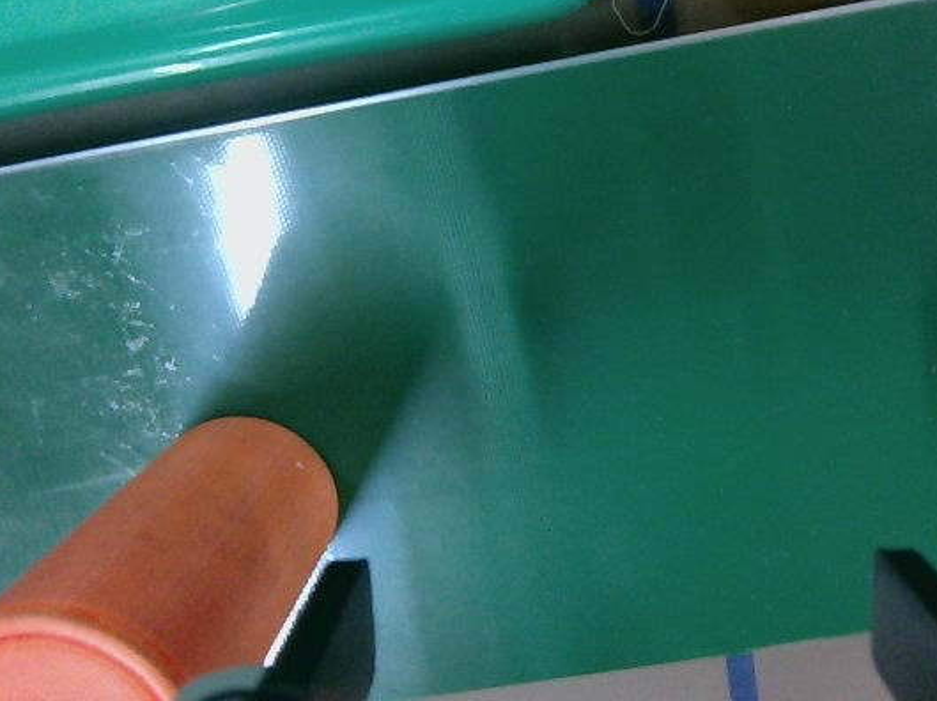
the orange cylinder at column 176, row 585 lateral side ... Left
